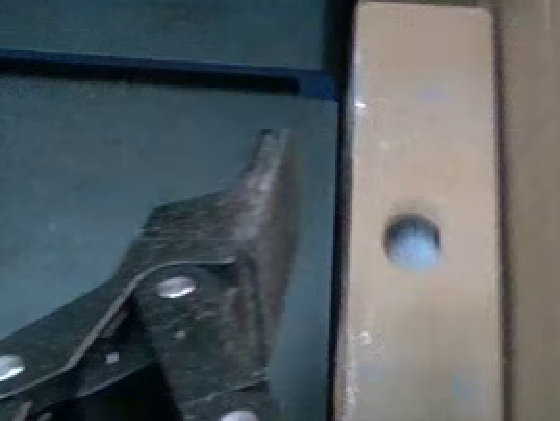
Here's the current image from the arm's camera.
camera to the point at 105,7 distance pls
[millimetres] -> The point at 105,7 sits about 354 millimetres away.
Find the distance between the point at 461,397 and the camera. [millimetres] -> Somewhere near 295 millimetres.
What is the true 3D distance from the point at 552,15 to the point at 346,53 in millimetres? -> ~101 millimetres
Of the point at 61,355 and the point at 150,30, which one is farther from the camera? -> the point at 150,30
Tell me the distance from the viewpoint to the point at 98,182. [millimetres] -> About 357 millimetres.
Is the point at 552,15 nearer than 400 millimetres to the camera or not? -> yes
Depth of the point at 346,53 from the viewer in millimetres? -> Close to 347 millimetres.
